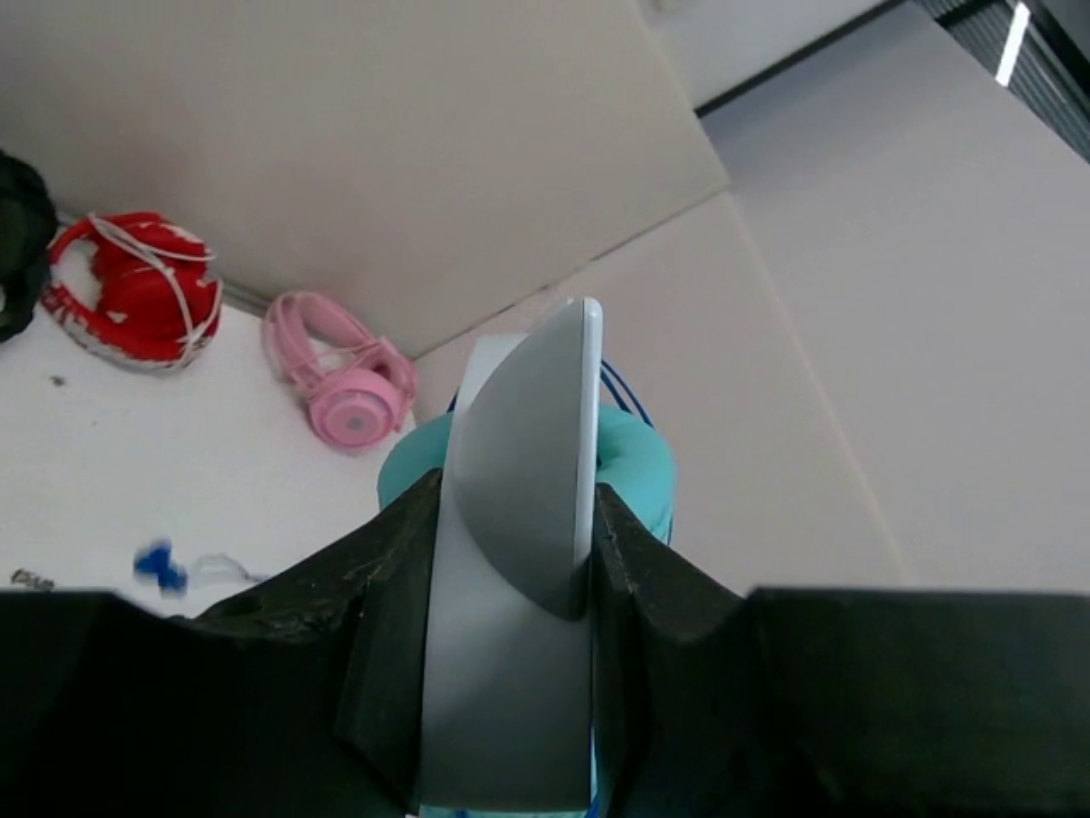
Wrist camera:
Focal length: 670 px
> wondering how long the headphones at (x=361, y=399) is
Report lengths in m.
Along its longest axis, the headphones at (x=361, y=399) measures 0.205 m.
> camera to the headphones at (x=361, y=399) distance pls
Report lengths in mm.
The headphones at (x=361, y=399) sits 774 mm from the camera.
